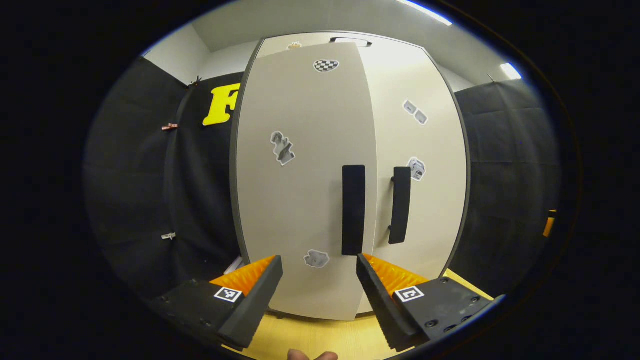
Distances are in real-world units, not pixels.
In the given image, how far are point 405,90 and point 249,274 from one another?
0.42 m

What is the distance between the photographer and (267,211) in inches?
11.20

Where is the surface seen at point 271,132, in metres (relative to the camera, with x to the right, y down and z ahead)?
(-0.089, -0.106, 0.274)

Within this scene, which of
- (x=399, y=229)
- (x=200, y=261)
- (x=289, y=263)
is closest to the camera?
(x=399, y=229)

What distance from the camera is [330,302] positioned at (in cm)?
28.8

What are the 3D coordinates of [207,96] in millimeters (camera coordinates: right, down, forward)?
(-698, -612, 674)

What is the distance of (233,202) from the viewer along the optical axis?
0.29 metres

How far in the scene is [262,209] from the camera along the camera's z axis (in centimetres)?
28.5

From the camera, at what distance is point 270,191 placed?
28.2 centimetres

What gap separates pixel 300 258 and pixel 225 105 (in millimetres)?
943

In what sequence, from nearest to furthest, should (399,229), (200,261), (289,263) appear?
(399,229), (289,263), (200,261)

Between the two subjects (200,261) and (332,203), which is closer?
(332,203)

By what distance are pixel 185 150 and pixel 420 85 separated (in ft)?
3.57

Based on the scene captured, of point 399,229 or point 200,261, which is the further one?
point 200,261

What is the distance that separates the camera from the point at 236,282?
0.279 feet

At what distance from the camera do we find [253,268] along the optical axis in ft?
0.37

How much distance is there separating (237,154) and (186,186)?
2.364 feet

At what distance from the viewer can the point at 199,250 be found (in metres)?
0.71

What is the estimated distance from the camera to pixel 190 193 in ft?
2.26

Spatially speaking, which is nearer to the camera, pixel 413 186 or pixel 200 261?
pixel 413 186

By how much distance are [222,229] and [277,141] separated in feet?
2.54

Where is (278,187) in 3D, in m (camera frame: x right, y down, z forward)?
(-0.074, 0.010, 0.280)

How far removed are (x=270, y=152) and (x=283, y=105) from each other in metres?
0.11
